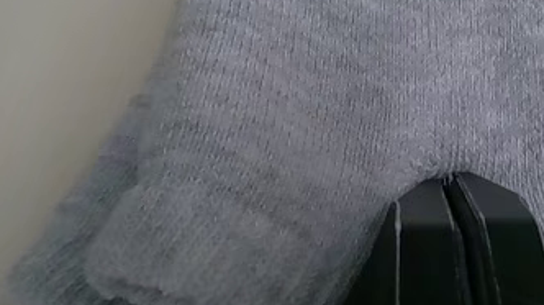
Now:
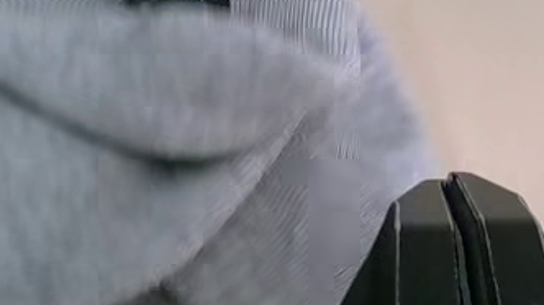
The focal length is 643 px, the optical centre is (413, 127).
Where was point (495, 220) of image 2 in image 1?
on the gripper
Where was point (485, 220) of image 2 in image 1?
on the gripper
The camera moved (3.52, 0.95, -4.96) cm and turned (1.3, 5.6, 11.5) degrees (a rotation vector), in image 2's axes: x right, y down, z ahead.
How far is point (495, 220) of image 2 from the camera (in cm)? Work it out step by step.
Match in image 1: it moves with the camera, so can't triangulate
Depth by eye ≈ 7.3 cm
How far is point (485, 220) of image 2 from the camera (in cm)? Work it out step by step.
Match in image 1: it moves with the camera, so can't triangulate
Depth by eye ≈ 7.3 cm
